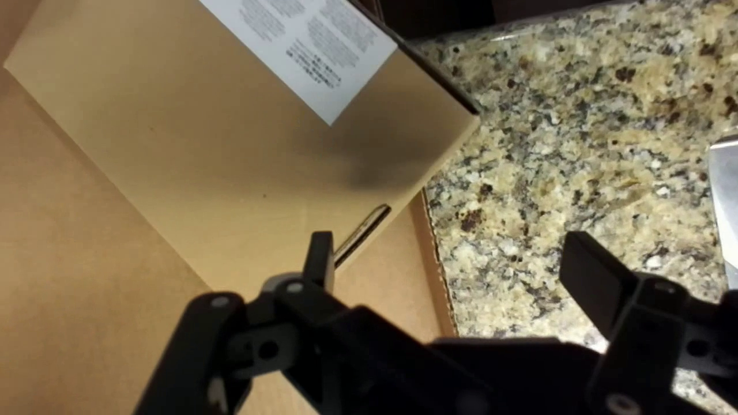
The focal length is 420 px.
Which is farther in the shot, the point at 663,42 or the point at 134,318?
the point at 134,318

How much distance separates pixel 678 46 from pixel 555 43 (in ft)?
0.237

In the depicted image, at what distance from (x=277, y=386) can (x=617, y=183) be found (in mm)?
250

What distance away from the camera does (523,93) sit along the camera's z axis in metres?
0.263

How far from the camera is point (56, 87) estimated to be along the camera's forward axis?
0.803ft

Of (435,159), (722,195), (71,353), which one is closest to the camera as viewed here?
(435,159)

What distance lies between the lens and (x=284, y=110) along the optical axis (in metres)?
0.213

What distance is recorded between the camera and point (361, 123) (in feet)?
0.672

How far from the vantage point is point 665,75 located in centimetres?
25.7

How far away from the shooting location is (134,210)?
27.7cm

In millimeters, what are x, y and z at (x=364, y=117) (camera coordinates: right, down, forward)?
(-3, -44, 204)

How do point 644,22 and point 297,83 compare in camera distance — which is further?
point 644,22

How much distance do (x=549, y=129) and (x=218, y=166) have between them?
19.7 cm

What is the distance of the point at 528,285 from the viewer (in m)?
0.266

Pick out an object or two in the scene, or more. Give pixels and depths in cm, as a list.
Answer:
- cardboard box (231,155): 22.2 cm
- open brown cardboard tray (435,259): 26.5 cm

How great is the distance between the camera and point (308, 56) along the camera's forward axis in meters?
0.209

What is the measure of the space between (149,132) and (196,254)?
7.2 centimetres

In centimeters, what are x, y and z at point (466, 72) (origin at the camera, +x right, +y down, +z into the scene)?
(5.9, -8.5, 26.5)
